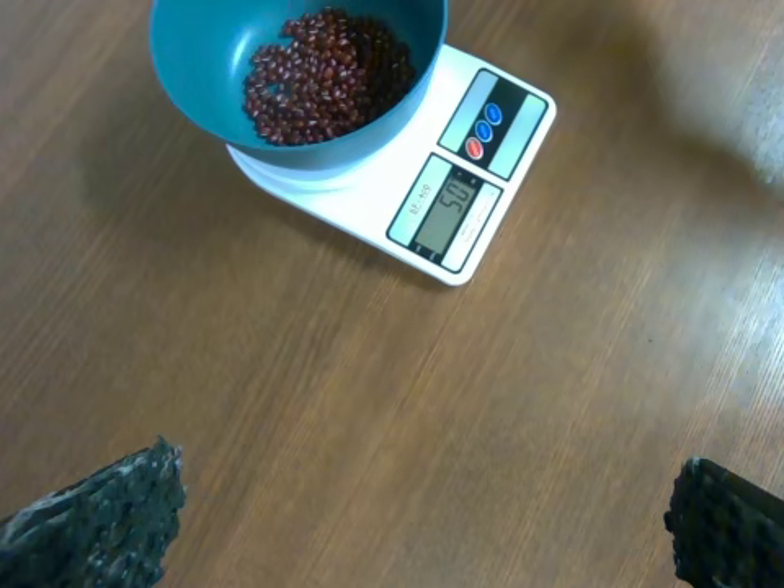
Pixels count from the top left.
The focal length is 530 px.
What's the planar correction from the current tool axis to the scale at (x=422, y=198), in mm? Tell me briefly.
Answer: It's 9 mm left and 26 mm down.
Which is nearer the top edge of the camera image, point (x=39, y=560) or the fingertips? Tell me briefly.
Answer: The fingertips are closer to the top edge than point (x=39, y=560).
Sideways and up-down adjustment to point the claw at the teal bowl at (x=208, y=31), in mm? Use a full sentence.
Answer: Move 143 mm left and 75 mm up to align with the teal bowl.
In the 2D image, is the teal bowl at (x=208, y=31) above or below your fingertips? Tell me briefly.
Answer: In the 2D image, the teal bowl at (x=208, y=31) is above the fingertips.
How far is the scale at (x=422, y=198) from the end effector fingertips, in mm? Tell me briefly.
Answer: Approximately 277 mm.
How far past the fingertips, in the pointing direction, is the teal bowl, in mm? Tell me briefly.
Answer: About 299 mm along the axis.
